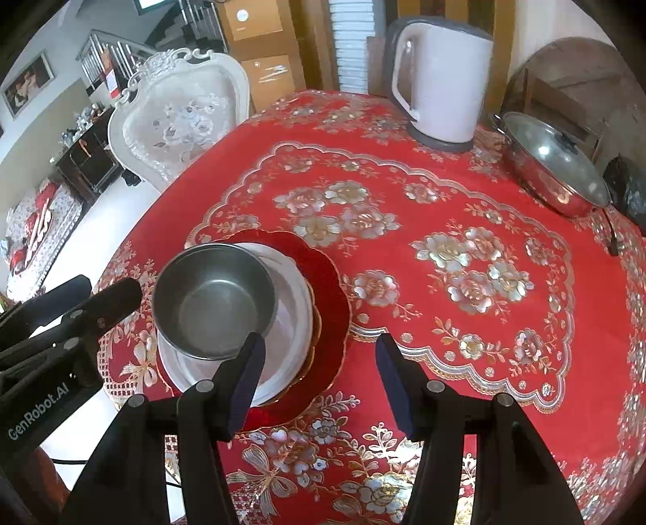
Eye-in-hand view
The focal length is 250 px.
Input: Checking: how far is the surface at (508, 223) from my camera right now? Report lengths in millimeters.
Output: 282
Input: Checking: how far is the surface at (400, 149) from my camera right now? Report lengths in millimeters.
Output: 379
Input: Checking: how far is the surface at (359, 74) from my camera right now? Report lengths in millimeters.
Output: 785
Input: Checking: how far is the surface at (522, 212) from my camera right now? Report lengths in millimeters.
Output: 289
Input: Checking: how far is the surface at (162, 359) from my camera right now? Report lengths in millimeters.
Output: 184
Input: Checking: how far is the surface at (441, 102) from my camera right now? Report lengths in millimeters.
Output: 301
